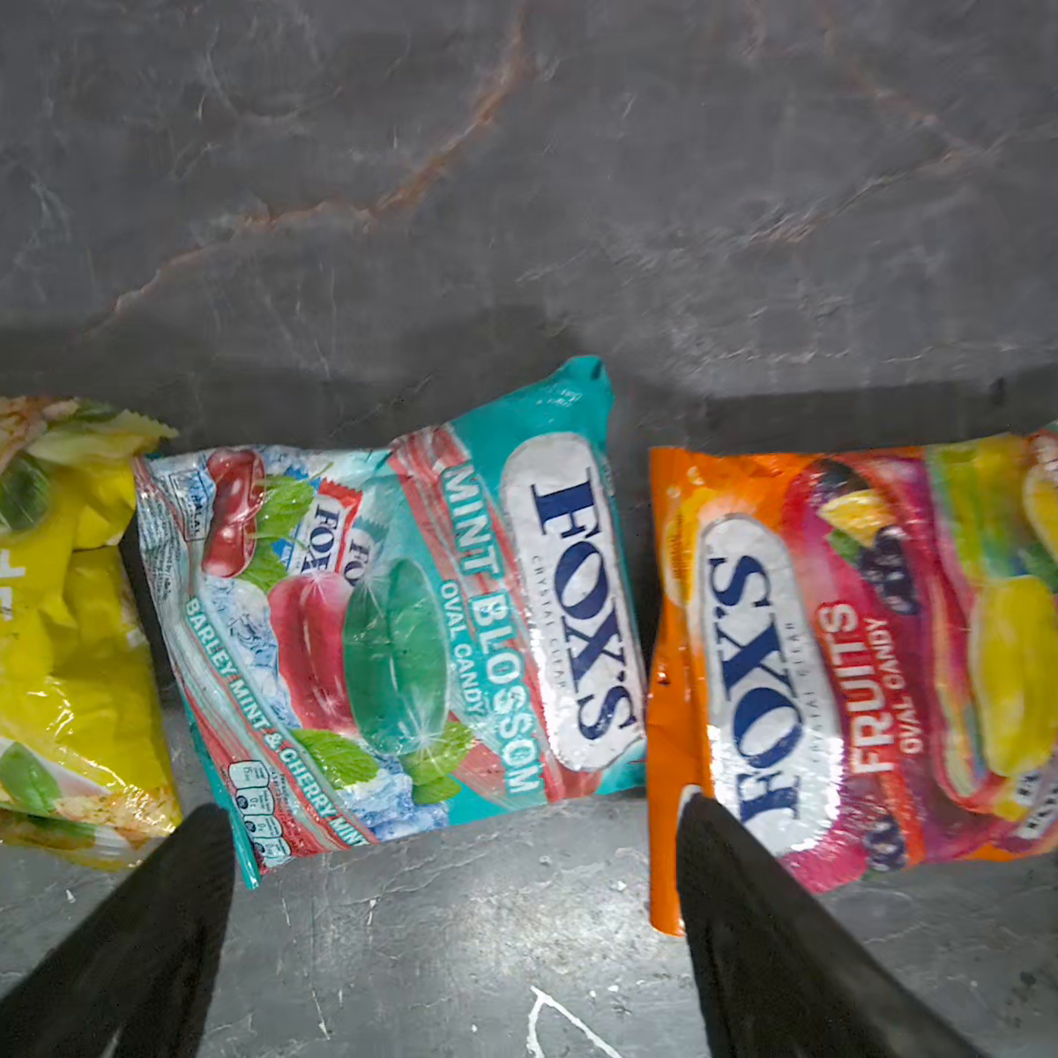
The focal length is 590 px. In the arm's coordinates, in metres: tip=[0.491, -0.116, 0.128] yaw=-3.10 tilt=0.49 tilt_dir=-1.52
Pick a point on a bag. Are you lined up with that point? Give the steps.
Bag: pixel (396, 611)
Spot straight below the gripper: (459, 696)
Gap right in the image: about -0.018 m
Gap up in the image: about 0.023 m
Image right, in the arm's axes = (cos(yaw), sin(yaw)) = (cos(-3.10), sin(-3.10)) = (-0.999, -0.042)
Image up, in the arm's axes = (-sin(yaw), cos(yaw)) = (0.042, -0.999)
Move = gap right * image right + gap up * image up = -0.018 * (-0.999, -0.042) + 0.023 * (0.042, -0.999) = (0.019, -0.022) m
New position = tip + move = (0.491, -0.116) + (0.019, -0.022) = (0.510, -0.138) m
Distance to move = sqrt(0.019^2 + (-0.022)^2) = 0.029 m
Lined up (within 0.02 m)? 0.029 >= 0.02, so no
